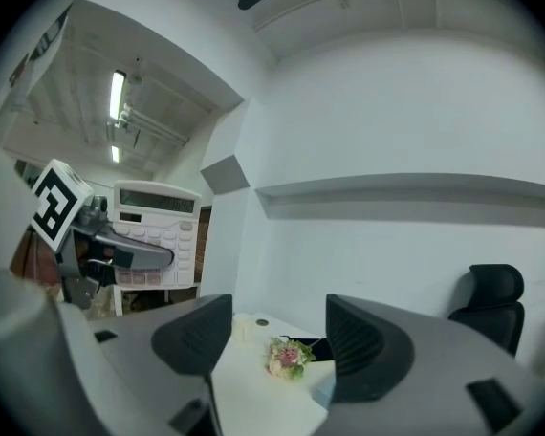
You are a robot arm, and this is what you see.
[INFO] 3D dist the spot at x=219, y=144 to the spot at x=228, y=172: 0.241 m
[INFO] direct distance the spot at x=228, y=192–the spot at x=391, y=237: 0.983 m
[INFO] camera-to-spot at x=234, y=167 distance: 0.811 m
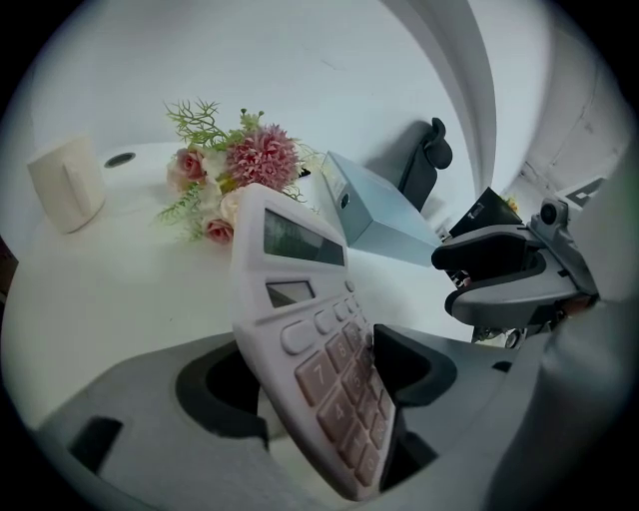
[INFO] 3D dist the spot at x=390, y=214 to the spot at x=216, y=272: 0.259 m
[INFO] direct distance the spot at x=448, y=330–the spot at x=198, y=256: 0.376 m
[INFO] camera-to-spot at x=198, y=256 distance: 0.116 m
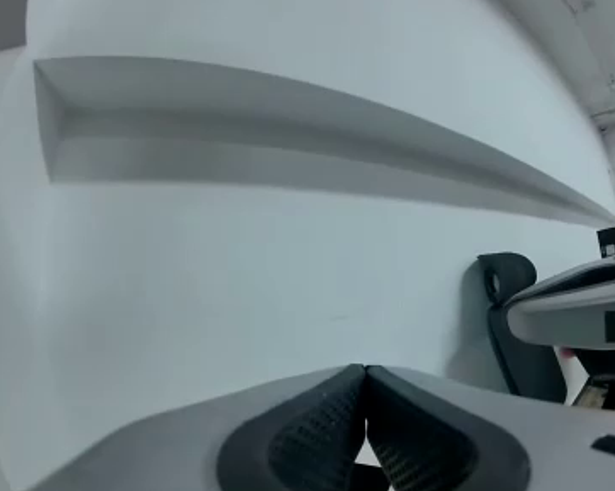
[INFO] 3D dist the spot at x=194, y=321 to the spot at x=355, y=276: 0.353 m
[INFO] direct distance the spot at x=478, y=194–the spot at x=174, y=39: 0.974 m
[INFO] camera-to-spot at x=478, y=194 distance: 0.793 m
